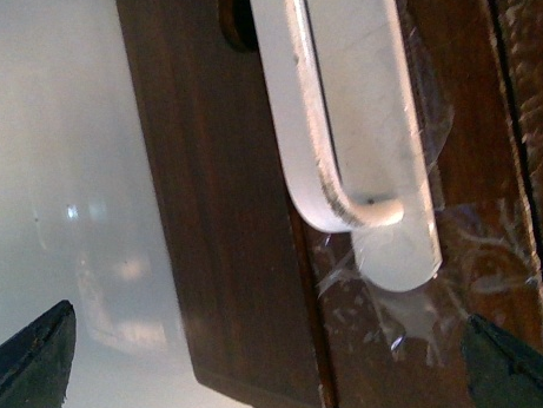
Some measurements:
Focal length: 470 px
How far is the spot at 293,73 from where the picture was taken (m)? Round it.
0.12 metres
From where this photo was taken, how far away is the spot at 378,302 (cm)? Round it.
16 centimetres
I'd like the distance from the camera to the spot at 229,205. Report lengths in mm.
210 millimetres
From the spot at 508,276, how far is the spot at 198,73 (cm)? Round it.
15 centimetres
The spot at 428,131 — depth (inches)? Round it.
5 inches
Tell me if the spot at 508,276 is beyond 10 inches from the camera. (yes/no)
no
